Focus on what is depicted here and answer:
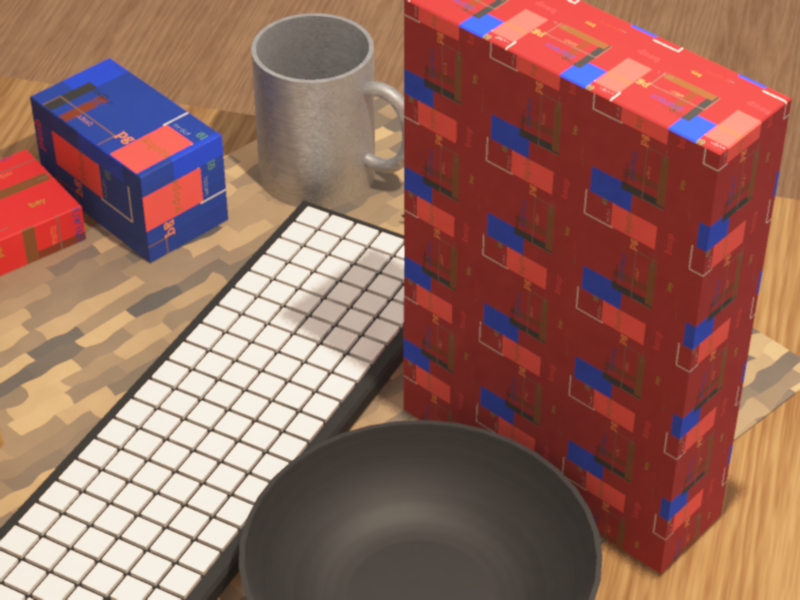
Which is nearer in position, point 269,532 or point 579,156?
point 579,156

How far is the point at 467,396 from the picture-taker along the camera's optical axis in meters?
1.08

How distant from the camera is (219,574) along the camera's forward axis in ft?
3.37

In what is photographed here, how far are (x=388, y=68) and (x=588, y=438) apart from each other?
2.03 m

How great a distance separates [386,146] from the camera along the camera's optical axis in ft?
4.39

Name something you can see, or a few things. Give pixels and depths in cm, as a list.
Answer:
- box [131, 158]: 120.8 cm
- mug [320, 115]: 123.3 cm

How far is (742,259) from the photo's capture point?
924mm

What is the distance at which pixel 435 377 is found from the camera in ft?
3.60

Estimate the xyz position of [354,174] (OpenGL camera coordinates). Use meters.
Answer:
(-0.031, 0.086, -1.278)

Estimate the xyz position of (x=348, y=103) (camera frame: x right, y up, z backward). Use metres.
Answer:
(-0.034, 0.130, -1.236)

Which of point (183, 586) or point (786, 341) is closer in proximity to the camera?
point (183, 586)

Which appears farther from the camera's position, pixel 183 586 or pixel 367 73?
pixel 367 73

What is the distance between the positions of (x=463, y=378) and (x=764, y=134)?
27.3cm

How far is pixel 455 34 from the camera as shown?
93.1 cm

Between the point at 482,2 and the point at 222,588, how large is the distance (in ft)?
1.15

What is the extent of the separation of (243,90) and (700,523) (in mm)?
1997

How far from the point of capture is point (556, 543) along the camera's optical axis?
1033mm

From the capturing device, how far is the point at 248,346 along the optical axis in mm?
1162
